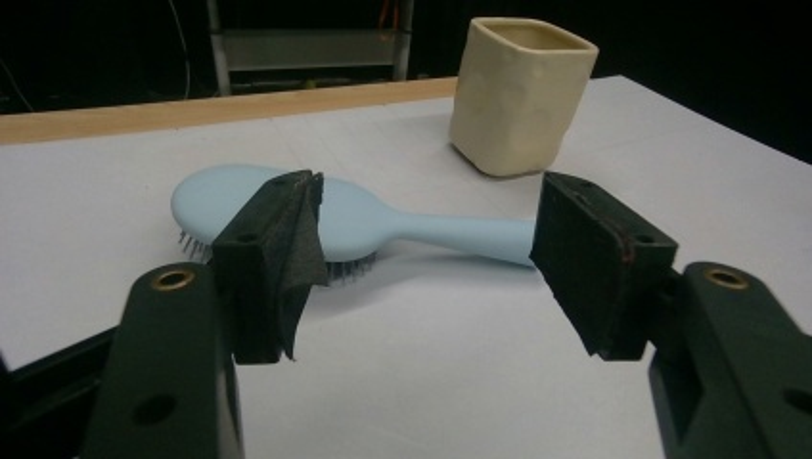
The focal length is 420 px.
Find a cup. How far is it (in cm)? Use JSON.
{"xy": [529, 62], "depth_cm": 28.8}
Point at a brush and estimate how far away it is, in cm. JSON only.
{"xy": [362, 224], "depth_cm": 23.6}
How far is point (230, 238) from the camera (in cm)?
7.7
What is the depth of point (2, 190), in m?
0.27
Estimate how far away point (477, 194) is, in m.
0.34
